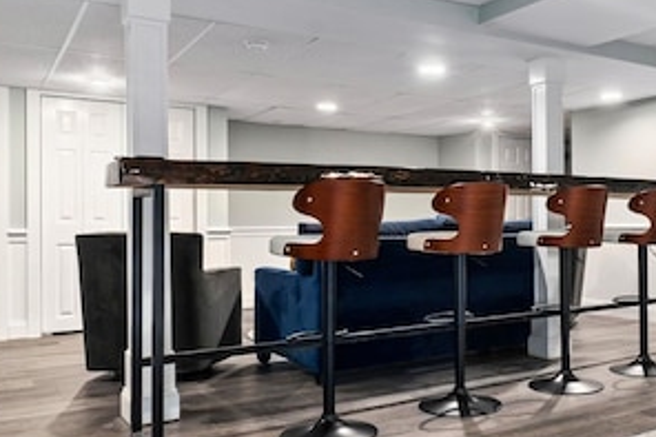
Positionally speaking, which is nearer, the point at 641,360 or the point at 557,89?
the point at 641,360

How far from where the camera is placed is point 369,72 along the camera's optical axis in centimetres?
581

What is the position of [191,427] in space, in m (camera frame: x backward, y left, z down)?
(-3.47, 0.61, 0.99)

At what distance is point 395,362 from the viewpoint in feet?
15.4

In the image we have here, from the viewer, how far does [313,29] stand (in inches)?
172

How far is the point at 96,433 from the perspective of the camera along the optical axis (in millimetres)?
3474

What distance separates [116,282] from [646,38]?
13.2 feet

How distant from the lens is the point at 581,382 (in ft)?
12.2

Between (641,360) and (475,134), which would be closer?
(641,360)

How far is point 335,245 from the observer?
9.52 feet

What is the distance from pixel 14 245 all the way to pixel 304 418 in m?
4.38

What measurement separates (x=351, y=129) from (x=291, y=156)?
2.90 ft

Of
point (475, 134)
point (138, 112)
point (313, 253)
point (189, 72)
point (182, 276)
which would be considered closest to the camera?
point (313, 253)

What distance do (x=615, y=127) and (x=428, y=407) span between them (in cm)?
460

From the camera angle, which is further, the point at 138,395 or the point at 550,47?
the point at 550,47

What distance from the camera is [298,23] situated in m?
4.26

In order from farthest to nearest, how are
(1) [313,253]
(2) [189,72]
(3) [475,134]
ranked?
1. (3) [475,134]
2. (2) [189,72]
3. (1) [313,253]

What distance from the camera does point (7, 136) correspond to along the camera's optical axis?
690 centimetres

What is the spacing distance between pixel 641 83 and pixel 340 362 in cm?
354

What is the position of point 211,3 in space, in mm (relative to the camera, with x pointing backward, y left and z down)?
(-4010, 595, -1165)

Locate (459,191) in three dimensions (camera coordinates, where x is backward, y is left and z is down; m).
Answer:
(-3.21, -0.62, -0.12)

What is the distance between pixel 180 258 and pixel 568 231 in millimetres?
2326

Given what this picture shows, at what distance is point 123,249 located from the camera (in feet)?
14.9
